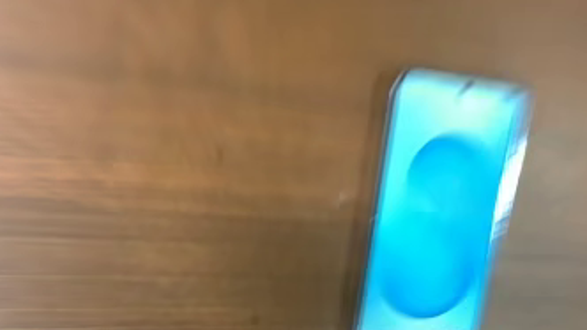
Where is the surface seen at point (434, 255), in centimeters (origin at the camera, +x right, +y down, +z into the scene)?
(7.1, 4.6, 28.3)

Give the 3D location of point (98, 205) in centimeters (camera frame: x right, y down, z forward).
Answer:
(-8.2, 1.7, 24.8)

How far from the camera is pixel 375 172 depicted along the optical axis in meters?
0.276

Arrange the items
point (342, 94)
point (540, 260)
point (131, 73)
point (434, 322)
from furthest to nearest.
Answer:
1. point (540, 260)
2. point (434, 322)
3. point (342, 94)
4. point (131, 73)

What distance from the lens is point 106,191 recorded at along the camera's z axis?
24.7 cm

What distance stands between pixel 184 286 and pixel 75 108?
0.090m

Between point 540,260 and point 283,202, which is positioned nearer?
point 283,202

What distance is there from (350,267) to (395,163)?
0.056 meters

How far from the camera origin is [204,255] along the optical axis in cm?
26.2

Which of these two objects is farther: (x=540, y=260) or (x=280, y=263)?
(x=540, y=260)

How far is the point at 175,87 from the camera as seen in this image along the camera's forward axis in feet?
0.812

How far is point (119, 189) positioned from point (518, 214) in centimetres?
20.3

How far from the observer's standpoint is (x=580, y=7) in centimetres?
29.0

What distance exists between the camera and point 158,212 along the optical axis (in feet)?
0.833

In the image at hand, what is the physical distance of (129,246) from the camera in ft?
0.831

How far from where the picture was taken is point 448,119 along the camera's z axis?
0.272 m

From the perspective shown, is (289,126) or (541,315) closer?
(289,126)

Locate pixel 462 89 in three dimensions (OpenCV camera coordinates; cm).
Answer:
(8.1, -3.6, 27.1)

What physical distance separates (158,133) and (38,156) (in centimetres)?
4.8

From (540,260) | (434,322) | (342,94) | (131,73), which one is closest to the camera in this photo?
(131,73)

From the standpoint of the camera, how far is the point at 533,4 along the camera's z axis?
0.926ft

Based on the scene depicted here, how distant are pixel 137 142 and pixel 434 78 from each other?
0.137 metres

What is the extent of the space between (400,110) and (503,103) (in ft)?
0.180
